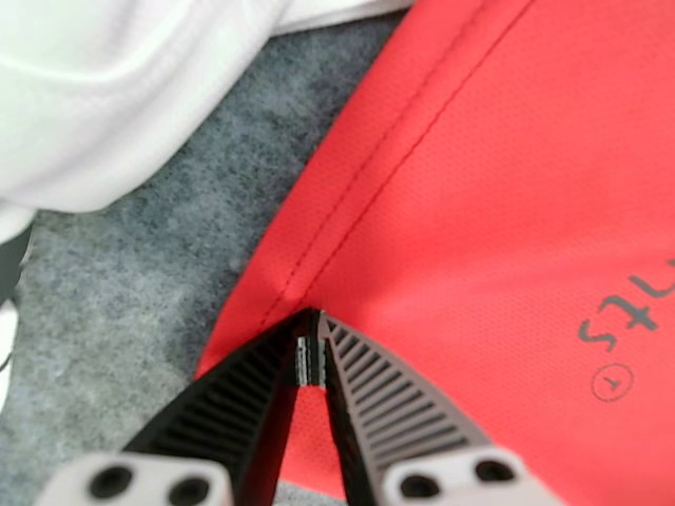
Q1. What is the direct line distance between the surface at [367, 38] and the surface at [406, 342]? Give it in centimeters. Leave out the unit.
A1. 7.0

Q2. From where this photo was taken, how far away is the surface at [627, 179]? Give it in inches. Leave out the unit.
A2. 4.2

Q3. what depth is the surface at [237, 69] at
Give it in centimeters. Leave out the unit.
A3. 8.8

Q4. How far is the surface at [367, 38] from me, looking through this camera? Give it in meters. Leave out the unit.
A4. 0.094

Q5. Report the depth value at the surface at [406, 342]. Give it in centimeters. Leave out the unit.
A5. 11.9

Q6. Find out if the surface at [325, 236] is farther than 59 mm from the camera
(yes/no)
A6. Yes.

